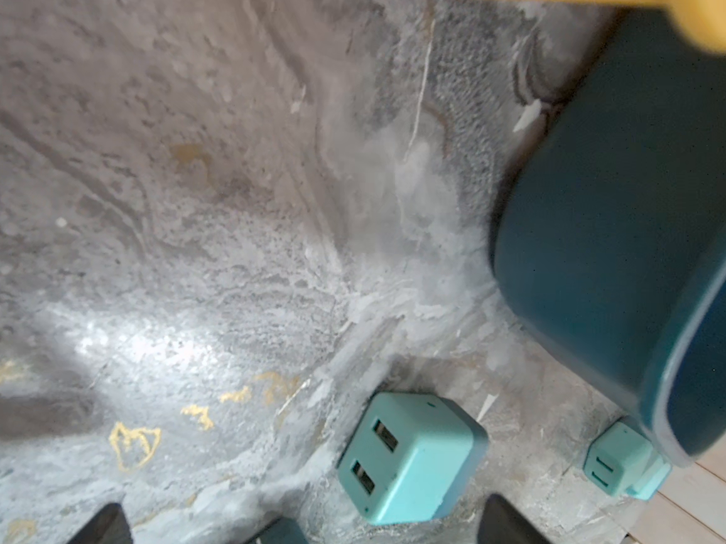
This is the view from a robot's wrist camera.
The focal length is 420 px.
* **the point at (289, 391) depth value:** 13.4 cm.
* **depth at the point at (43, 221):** 7.6 cm.
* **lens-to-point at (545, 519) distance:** 36.4 cm.
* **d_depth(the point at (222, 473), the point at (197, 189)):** 3.9 cm.
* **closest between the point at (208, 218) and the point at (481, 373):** The point at (208, 218).
